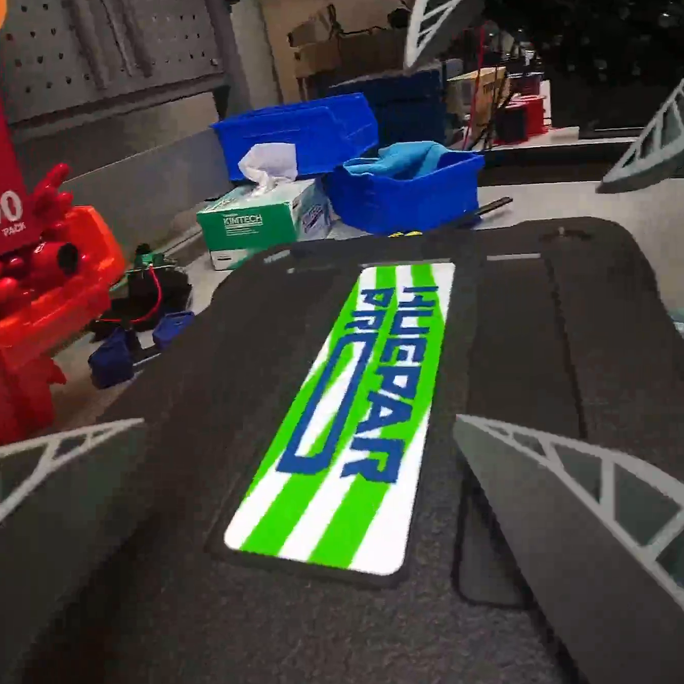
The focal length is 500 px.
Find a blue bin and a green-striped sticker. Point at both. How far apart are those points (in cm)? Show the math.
Blue bin: pixel (329, 130), depth ~ 55.9 cm
Green-striped sticker: pixel (329, 497), depth ~ 11.7 cm
Difference in the image plane ~ 23.6 cm
Depth difference = 55.9 - 11.7 = 44.2 cm
Straight-line distance = sqrt(difference in the image plane**2 + depth difference**2) = sqrt(23.6**2 + 44.2**2) = 50.1 cm
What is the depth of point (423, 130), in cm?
86.9
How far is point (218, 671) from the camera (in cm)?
8.4
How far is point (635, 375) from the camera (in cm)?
13.4
